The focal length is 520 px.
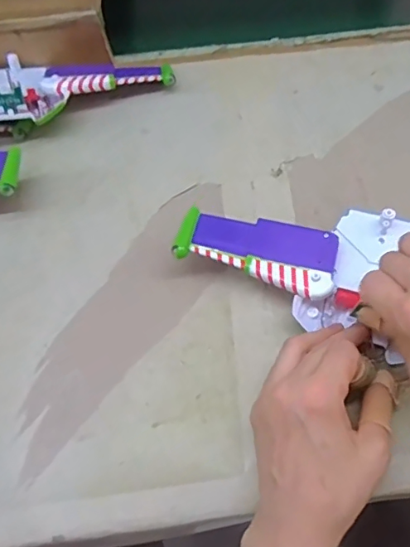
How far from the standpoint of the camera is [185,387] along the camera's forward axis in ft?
1.223

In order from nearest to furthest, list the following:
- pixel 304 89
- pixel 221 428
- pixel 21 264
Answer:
pixel 221 428
pixel 21 264
pixel 304 89

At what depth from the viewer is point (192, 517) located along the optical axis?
0.337 metres

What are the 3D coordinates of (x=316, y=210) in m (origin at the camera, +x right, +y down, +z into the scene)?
(0.096, -0.054, 0.433)

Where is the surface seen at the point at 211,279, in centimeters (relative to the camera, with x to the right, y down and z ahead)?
(0.6, 0.4, 40.6)

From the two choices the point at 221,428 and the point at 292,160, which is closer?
the point at 221,428

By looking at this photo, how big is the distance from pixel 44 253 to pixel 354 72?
1.115 feet

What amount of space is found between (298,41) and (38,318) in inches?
14.76

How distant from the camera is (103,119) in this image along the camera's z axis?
493mm

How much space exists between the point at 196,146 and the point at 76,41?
0.173 meters

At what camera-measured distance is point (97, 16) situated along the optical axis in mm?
499

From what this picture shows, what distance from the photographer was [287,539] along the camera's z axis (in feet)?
0.916

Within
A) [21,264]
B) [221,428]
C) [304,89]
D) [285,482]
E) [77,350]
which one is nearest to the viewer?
[285,482]

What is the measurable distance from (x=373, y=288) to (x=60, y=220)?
0.273 metres

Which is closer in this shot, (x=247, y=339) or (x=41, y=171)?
(x=247, y=339)

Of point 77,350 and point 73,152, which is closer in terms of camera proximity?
point 77,350

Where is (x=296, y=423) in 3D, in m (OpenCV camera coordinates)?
(0.052, 0.083, 0.290)

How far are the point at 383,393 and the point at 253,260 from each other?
0.127 metres

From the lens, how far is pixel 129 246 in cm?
43.3

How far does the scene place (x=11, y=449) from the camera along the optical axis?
368mm

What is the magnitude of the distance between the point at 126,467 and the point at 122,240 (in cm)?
17.5

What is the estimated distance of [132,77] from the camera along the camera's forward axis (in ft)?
1.624

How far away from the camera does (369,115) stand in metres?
0.465
